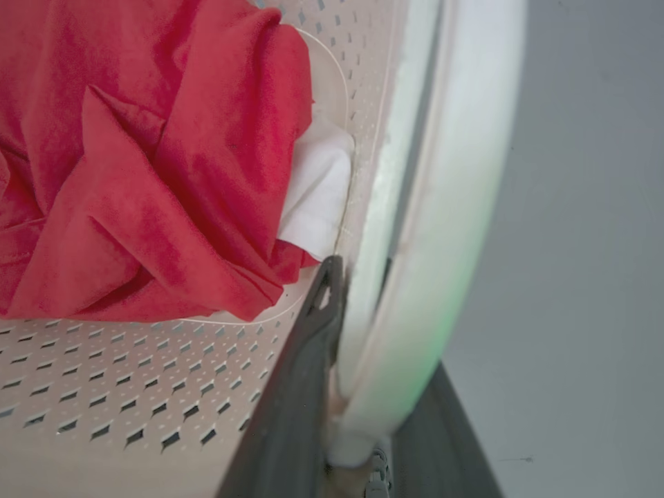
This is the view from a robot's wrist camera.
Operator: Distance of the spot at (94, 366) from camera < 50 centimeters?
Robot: yes
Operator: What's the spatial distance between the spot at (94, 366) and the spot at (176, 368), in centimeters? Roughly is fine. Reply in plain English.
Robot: The spot at (94, 366) and the spot at (176, 368) are 4 centimeters apart.
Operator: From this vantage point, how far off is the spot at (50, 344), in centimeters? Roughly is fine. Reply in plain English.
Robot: The camera is separated from the spot at (50, 344) by 20 centimeters.
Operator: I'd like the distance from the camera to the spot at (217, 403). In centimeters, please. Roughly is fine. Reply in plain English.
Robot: The spot at (217, 403) is at a depth of 19 centimeters.
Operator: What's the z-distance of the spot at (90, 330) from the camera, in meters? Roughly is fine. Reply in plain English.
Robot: The spot at (90, 330) sits 0.21 meters from the camera.
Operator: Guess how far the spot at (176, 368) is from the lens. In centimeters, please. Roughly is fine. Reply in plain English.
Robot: The spot at (176, 368) has a depth from the camera of 20 centimeters.
